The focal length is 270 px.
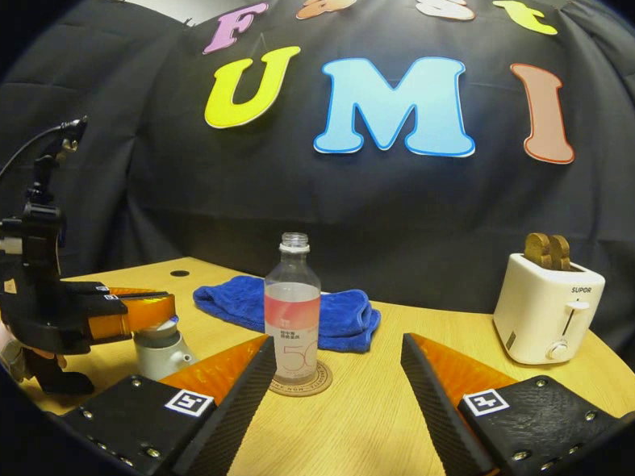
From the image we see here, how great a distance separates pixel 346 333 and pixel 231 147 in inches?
25.48

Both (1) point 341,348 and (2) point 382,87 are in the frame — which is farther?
(2) point 382,87

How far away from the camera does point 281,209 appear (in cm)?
63.9

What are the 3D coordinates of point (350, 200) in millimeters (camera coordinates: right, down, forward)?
(71, -92, 551)

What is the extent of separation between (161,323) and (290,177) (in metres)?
0.49

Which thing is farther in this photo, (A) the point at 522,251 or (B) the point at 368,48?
(B) the point at 368,48

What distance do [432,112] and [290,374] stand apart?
0.57 metres

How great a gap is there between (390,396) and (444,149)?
1.601ft

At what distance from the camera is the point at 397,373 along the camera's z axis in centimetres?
28.4

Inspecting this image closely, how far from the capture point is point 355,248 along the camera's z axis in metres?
0.56

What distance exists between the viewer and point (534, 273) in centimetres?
24.8

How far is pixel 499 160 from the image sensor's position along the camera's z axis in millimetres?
395

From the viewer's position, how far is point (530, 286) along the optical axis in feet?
0.83

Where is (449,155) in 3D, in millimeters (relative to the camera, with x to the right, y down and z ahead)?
(258, -186, 440)

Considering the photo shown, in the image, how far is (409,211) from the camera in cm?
49.7

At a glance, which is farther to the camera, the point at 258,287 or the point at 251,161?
the point at 251,161

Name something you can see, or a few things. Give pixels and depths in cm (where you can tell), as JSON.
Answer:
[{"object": "round cork coaster", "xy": [323, 378], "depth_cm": 27.2}, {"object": "uncapped clear water bottle", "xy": [293, 308]}, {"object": "small white teapot", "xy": [160, 348], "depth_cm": 20.7}, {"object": "white toaster", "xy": [547, 308], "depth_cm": 21.3}, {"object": "folded blue towel", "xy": [337, 312], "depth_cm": 40.9}]

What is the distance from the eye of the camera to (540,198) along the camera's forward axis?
365mm
